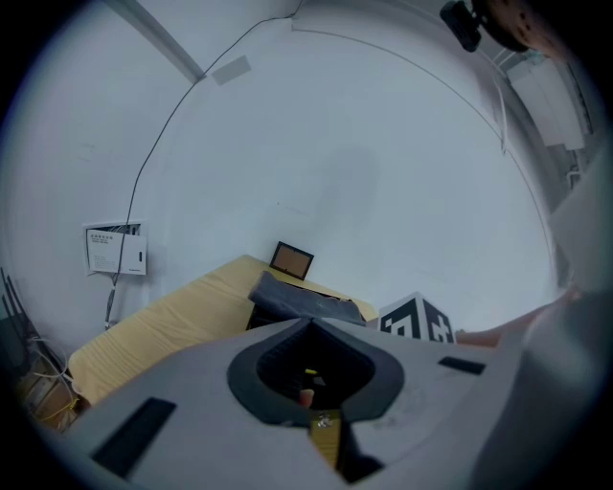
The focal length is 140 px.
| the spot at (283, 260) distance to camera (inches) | 22 |
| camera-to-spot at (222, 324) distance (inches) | 9 |
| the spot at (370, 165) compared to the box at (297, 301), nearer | box at (297, 301) |
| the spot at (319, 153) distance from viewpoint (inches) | 20 |
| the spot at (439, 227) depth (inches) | 20 |
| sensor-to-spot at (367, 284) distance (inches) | 23 |
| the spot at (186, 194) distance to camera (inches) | 21 |
